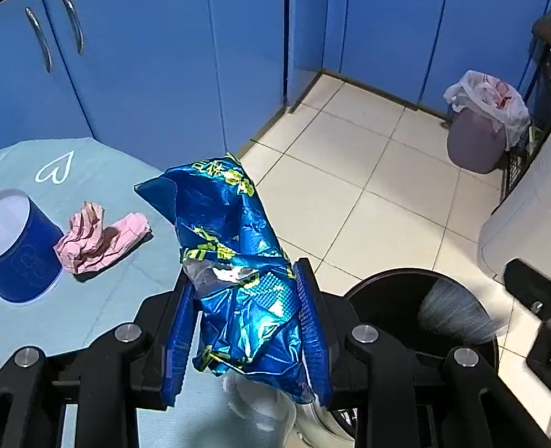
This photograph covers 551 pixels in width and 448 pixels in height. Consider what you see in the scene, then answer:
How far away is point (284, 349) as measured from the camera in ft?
0.308

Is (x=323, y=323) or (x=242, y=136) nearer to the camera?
(x=323, y=323)

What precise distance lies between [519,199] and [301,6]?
2.960ft

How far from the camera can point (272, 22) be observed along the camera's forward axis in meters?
0.897

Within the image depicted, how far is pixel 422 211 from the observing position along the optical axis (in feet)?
3.355

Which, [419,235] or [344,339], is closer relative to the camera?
[344,339]

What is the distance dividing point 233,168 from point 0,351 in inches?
9.13

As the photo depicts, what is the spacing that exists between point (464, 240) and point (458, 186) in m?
0.229

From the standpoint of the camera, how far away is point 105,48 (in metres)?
0.478

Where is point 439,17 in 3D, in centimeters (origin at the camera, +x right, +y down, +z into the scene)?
(61.3, -71.5, 96.2)

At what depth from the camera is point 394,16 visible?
3.466 ft

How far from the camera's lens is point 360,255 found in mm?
930

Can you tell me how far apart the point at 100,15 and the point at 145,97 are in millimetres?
212

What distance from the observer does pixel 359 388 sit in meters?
0.068

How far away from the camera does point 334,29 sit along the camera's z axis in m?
1.232

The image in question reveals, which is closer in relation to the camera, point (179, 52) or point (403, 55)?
point (179, 52)

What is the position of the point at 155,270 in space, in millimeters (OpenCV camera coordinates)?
(-84, 34, 228)

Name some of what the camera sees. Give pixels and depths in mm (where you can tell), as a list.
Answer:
- blue round tin (10, 249): 176 mm
- falling pack (452, 316)
- crumpled blue snack bag (237, 260): 103 mm
- pink crumpled wrapper (99, 235): 218 mm
- bin (419, 321)
